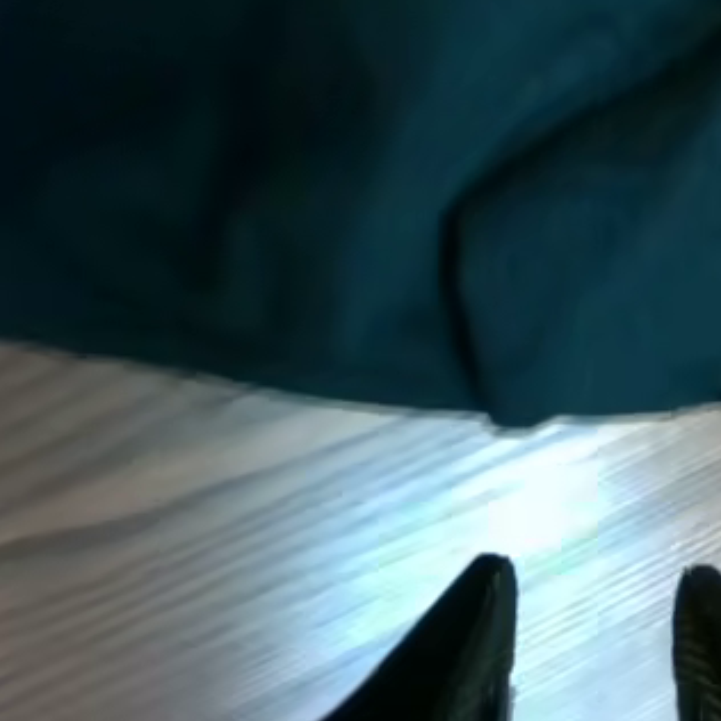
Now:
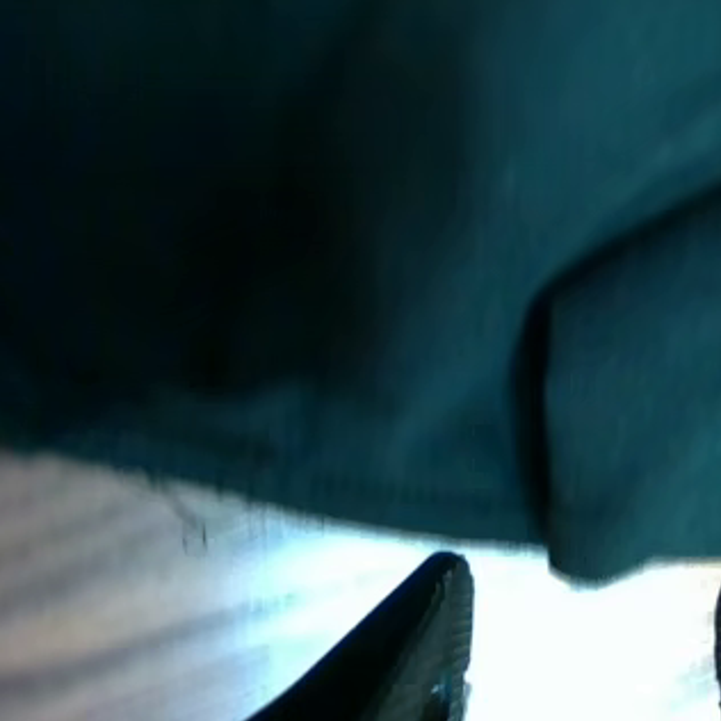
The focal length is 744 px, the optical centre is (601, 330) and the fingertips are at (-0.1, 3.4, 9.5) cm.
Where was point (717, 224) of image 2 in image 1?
[585, 140]
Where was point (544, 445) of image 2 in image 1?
[466, 331]
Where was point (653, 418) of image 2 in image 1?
[550, 297]
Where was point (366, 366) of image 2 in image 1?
[319, 279]
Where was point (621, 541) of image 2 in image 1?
[537, 397]
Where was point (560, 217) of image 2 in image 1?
[457, 146]
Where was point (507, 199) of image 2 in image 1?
[411, 137]
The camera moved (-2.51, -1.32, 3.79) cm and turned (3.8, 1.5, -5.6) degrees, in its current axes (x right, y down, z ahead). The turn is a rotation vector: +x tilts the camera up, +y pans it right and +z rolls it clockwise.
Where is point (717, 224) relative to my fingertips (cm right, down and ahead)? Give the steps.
Same point in image 1: (585, 140)
Lens distortion: small
With the camera's turn undone = (585, 140) rotated by (-3.8, -1.5, 5.6) degrees = (582, 190)
Parallax in x = 582 − 717 = -135 px
Pixels from centre = 582 − 601 = -19 px
Depth = (focal length × move right − pixels from centre × move ahead) / parallax = (744 × (-2.51) − (-19) × 3.79) / (-135) = (-1867.44 − (-72.01)) / (-135) = -1795.43 / (-135) = 13.3 cm
Right of the camera = (x − centre x) × depth / focal length = (717 − 601) × 13.3 / 744 = 2.1 cm
Down from the camera = (y − centre y) × depth / focal length = (224 − 330) × 13.3 / 744 = -1.9 cm
From the fingertips = (right, down, depth) − fingertips = (2.1, -1.9, 13.3) − (-0.1, 3.4, 9.5) = (2.2, -5.3, 3.8) cm
Between the fingers? no
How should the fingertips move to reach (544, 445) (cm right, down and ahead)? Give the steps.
Same point in image 1: (466, 331)
Lens distortion: small
With the camera's turn undone = (466, 331) rotated by (-3.8, -1.5, 5.6) degrees = (444, 366)
Parallax in x = 444 − 544 = -100 px
Pixels from centre = 444 − 601 = -157 px
Depth = (focal length × move right − pixels from centre × move ahead) / parallax = (744 × (-2.51) − (-157) × 3.79) / (-100) = (-1867.44 − (-595.03)) / (-100) = -1272.41 / (-100) = 12.7 cm
Right of the camera = (x − centre x) × depth / focal length = (544 − 601) × 12.7 / 744 = -1.0 cm
Down from the camera = (y − centre y) × depth / focal length = (445 − 330) × 12.7 / 744 = 2.0 cm
From the fingertips = (right, down, depth) − fingertips = (-1.0, 2.0, 12.7) − (-0.1, 3.4, 9.5) = (-0.9, -1.4, 3.2) cm
Between the fingers? no
